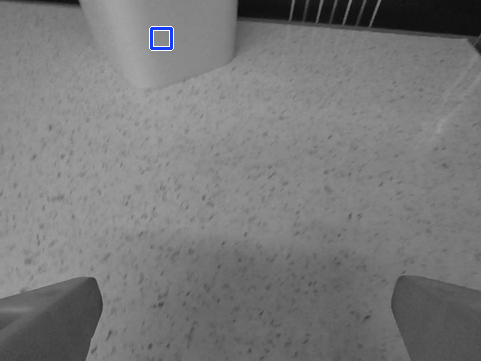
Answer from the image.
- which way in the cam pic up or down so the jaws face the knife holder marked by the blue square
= up
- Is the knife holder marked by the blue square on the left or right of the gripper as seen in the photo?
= left
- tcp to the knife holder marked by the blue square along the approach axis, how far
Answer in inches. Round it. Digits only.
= 8
